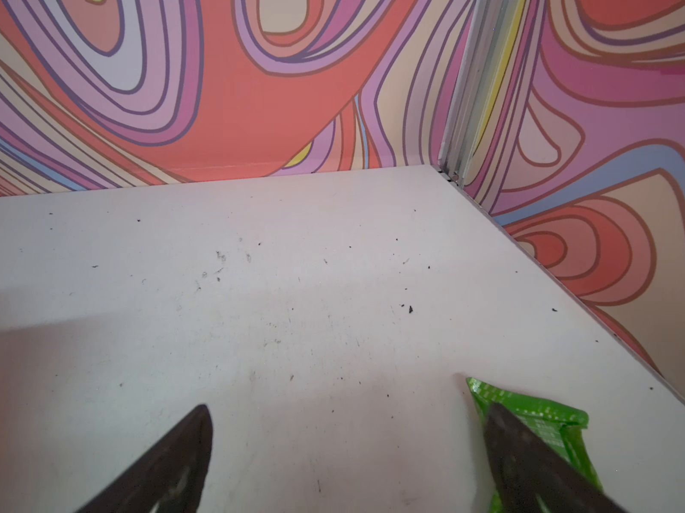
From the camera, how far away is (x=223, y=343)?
211 mm

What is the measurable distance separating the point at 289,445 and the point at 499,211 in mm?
398

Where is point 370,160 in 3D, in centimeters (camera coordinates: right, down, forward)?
(4.4, -14.6, 46.7)

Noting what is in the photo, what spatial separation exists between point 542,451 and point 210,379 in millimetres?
184

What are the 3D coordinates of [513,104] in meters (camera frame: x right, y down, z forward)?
(0.221, -0.184, 0.370)

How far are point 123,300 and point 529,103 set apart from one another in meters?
0.468

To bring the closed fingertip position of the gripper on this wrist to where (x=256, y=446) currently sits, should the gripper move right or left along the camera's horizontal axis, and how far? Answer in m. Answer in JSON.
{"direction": "left", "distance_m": 0.048}

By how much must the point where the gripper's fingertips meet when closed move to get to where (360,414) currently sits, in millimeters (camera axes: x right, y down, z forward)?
(11, 41, 83)

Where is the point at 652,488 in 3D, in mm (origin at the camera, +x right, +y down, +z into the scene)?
(166, 116, 153)

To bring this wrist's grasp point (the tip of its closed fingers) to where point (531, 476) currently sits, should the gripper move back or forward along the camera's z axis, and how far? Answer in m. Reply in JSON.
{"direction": "back", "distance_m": 0.023}

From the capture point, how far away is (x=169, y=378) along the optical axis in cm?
18.9

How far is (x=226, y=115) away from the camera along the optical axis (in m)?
0.383

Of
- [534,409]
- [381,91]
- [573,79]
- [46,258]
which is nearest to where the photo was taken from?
[534,409]

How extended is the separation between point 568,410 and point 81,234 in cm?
43.1

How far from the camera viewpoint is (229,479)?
0.497 ft

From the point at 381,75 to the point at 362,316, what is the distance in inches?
12.95

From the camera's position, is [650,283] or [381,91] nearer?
[650,283]

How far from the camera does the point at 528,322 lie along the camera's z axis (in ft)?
0.761

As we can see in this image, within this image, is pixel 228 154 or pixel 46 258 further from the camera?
pixel 228 154

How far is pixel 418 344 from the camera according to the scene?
0.703ft

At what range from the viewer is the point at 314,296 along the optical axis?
0.807 feet

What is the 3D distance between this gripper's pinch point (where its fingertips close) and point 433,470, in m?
0.100

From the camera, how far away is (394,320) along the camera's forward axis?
0.230 metres

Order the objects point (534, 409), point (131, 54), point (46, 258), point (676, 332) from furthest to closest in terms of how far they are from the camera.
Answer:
point (131, 54)
point (46, 258)
point (676, 332)
point (534, 409)

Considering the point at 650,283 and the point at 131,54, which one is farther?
the point at 131,54

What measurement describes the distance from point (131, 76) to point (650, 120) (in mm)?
523

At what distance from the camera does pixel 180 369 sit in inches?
7.65
